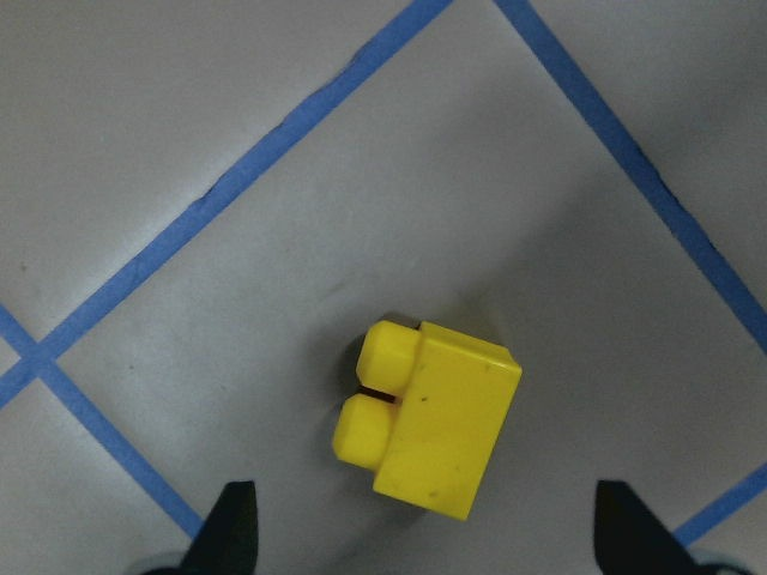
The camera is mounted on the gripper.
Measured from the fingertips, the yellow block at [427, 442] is 43 mm away.
